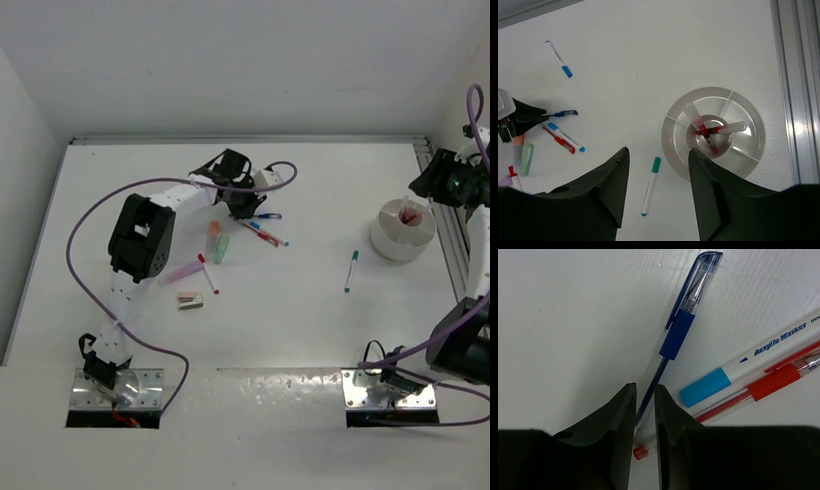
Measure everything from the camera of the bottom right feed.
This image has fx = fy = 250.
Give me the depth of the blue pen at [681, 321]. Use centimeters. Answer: The blue pen at [681, 321] sits about 14.2 cm away.
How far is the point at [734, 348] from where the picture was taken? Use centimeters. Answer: The depth is 15.0 cm.
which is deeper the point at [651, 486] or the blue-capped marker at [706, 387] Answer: The point at [651, 486], I'd say.
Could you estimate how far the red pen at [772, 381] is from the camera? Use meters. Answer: About 0.149 m.
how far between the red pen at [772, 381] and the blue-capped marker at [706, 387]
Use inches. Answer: Approximately 1.6 in.
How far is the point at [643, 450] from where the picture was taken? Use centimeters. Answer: Its depth is about 16.5 cm.
